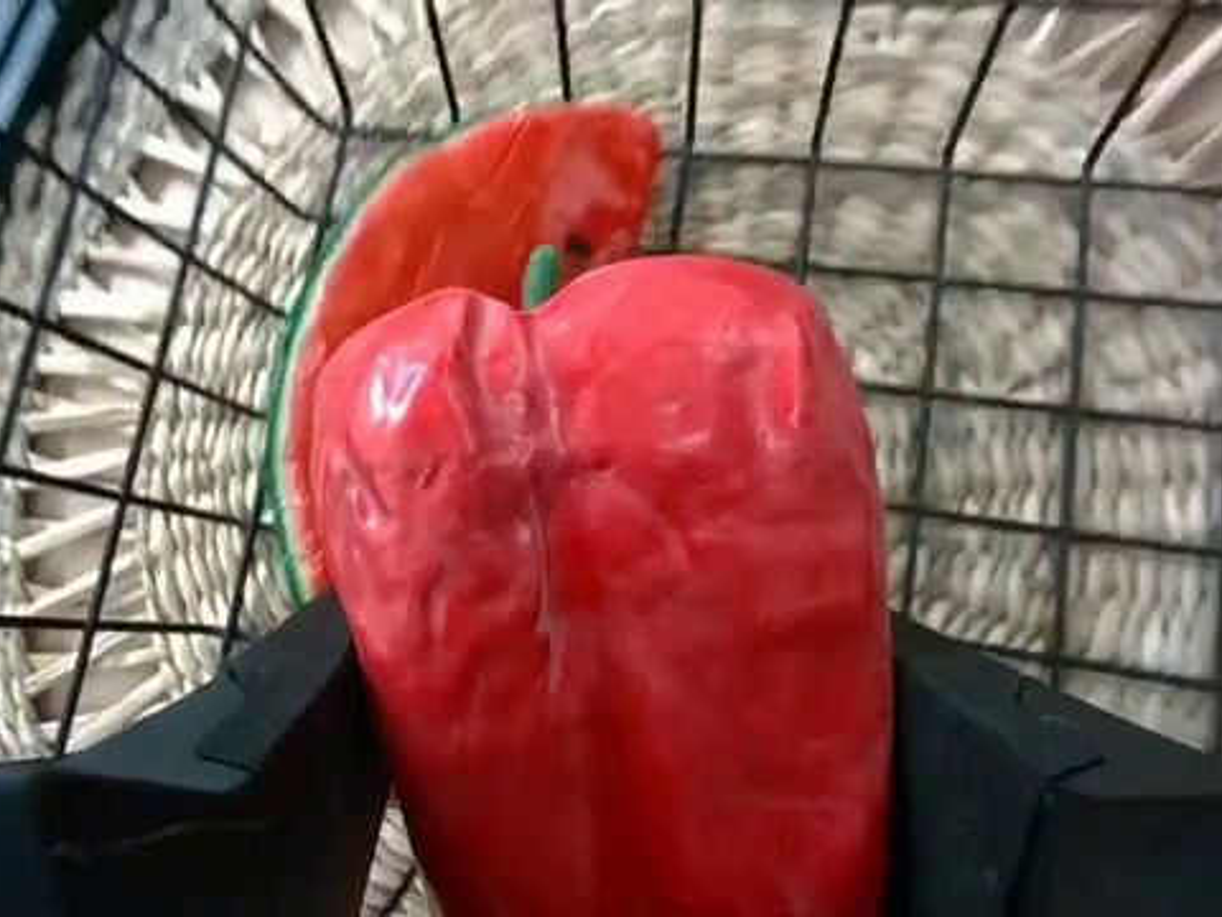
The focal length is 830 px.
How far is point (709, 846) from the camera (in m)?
0.07
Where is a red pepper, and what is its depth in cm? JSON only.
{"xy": [607, 587], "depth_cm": 7.1}
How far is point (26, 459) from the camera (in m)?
0.20
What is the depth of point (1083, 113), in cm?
17.6
